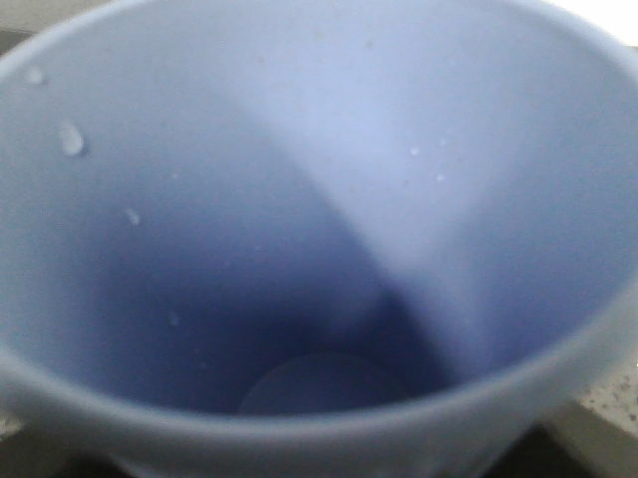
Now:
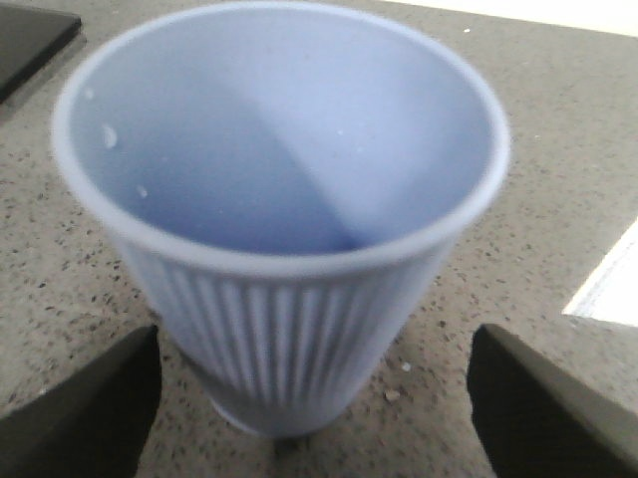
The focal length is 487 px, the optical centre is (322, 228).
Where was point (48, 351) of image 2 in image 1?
hidden
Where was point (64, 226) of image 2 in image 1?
hidden
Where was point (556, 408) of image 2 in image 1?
on the gripper
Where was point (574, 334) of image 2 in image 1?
out of view
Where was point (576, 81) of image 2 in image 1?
out of view
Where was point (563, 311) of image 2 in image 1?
out of view
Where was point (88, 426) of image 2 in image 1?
on the gripper
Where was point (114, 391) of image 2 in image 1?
on the gripper
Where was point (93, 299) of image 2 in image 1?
hidden
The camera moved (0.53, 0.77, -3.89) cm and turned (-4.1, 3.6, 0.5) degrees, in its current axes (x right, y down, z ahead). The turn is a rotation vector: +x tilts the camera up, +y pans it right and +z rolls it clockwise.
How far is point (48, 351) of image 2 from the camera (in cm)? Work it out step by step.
In image 1: hidden, so can't triangulate
Depth ≈ 16.9 cm
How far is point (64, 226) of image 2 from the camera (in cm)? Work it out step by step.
In image 1: hidden, so can't triangulate
Depth ≈ 20.7 cm
